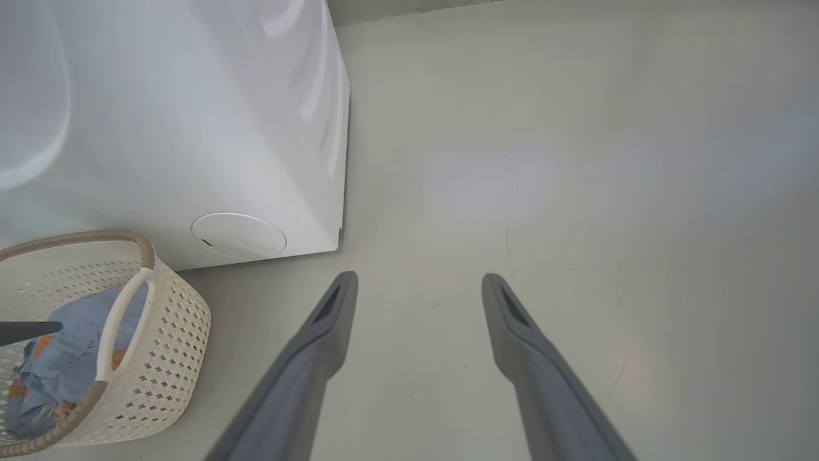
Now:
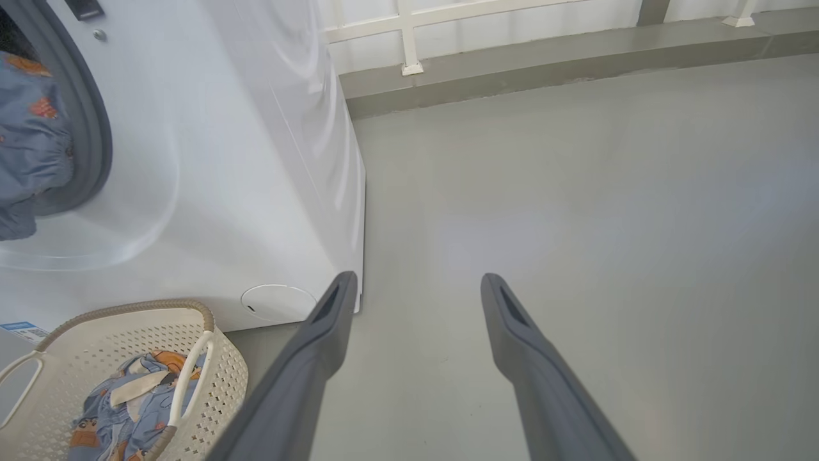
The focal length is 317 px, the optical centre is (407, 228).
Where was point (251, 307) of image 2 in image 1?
[206, 241]
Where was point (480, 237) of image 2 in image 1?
[483, 166]
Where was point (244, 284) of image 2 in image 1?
[192, 212]
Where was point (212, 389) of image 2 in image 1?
[159, 336]
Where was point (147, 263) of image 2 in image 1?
[61, 183]
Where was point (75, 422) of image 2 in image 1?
[16, 370]
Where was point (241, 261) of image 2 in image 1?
[180, 181]
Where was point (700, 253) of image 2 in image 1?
[736, 191]
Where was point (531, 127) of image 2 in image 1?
[547, 40]
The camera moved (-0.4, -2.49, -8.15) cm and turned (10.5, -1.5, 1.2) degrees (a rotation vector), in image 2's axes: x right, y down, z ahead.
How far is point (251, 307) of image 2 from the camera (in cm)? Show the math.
Match in image 1: (206, 241)
Lens distortion: small
Corrected for the turn = (206, 241) rotated by (-10.5, 1.5, -1.2) degrees = (213, 304)
Parallax in x = 213 - 251 = -38 px
Pixels from centre = 213 - 407 = -194 px
Depth = (focal length * move right - pixels from centre * move ahead) / parallax = (317 * (-0.4) - (-194) * (-8.15)) / (-38) = (-126.8 - 1581.1) / (-38) = -1707.9 / (-38) = 44.9 cm
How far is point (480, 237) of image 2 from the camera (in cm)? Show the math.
Match in image 1: (483, 166)
Lens distortion: small
Corrected for the turn = (483, 166) rotated by (-10.5, 1.5, -1.2) degrees = (490, 223)
Parallax in y = 223 - 237 = -14 px
Pixels from centre = 223 - 228 = -5 px
Depth = (focal length * move down - pixels from centre * move ahead) / parallax = (317 * (-2.49) - (-5) * (-8.15)) / (-14) = (-789.33 - 40.75) / (-14) = -830.08 / (-14) = 59.3 cm
